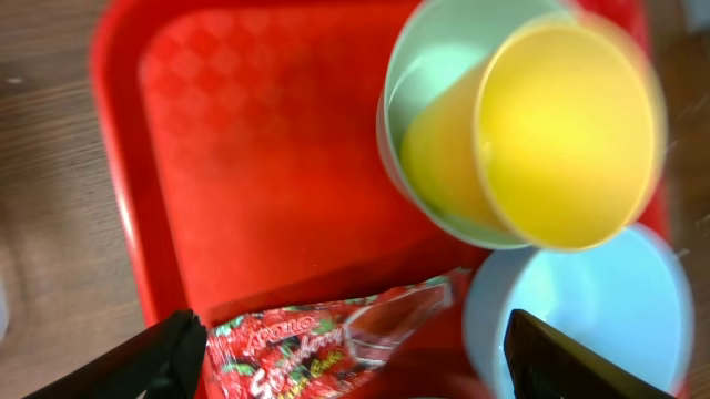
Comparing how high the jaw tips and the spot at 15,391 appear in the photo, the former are higher.
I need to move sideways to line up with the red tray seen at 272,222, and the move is 0.042 m to the left.
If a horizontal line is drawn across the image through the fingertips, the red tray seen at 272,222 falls above it.
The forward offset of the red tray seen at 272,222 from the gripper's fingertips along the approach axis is 0.087 m.
